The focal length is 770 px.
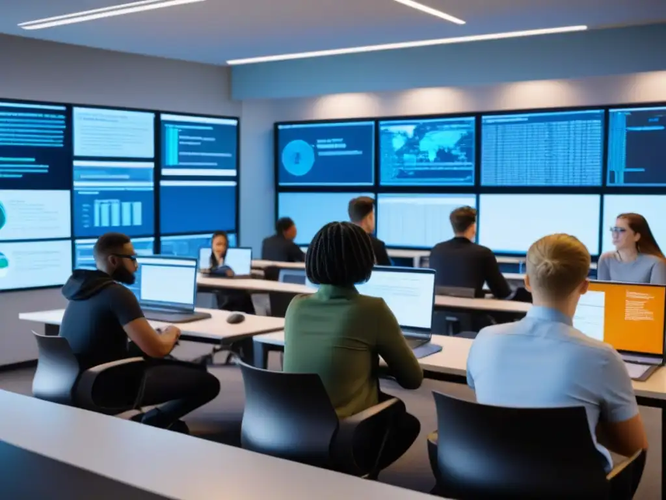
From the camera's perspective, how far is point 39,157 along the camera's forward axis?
20.8 ft

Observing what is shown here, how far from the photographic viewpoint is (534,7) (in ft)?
16.1

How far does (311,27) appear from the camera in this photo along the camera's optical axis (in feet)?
18.0

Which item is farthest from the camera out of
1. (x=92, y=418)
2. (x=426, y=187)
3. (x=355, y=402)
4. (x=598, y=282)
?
(x=426, y=187)

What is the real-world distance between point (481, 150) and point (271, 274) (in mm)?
2286

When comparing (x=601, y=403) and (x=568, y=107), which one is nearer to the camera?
(x=601, y=403)

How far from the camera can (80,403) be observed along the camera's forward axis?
340cm

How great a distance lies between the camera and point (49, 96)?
638 cm

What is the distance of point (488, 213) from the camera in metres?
7.21

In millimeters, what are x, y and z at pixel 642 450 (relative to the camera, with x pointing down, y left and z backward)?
(561, -868, -2154)

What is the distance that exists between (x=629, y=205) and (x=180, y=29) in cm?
393

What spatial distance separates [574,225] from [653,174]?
79 cm

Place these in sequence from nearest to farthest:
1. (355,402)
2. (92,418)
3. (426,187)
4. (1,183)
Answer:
(92,418)
(355,402)
(1,183)
(426,187)

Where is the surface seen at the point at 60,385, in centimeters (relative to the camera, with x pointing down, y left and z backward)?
(60, 121, -341)

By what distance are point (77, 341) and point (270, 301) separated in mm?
2253

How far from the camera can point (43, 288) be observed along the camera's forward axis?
6434mm

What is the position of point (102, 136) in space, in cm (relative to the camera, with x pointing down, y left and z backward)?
(-101, 204, -681)

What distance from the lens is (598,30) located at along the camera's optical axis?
622cm

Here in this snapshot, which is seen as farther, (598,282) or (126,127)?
(126,127)

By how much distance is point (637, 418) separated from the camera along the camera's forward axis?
6.79ft

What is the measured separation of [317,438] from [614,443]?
912 mm

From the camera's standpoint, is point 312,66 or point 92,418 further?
point 312,66

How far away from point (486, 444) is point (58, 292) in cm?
533
